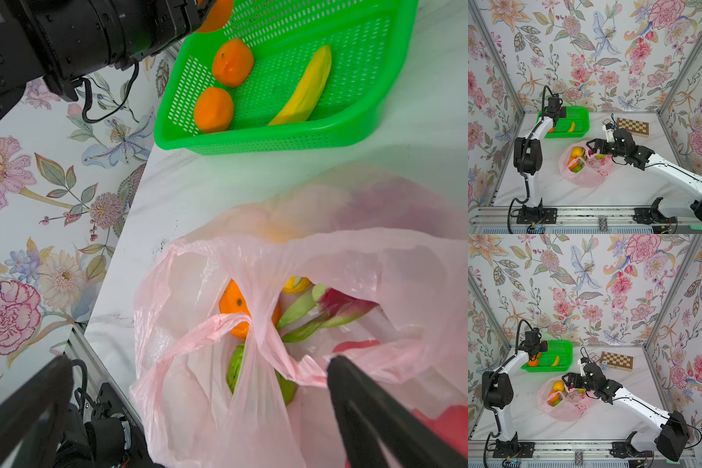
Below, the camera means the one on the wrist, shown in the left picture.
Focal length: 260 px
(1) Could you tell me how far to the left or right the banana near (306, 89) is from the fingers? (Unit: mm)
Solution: right 153 mm
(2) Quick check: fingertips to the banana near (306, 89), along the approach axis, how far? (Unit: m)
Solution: about 0.326 m
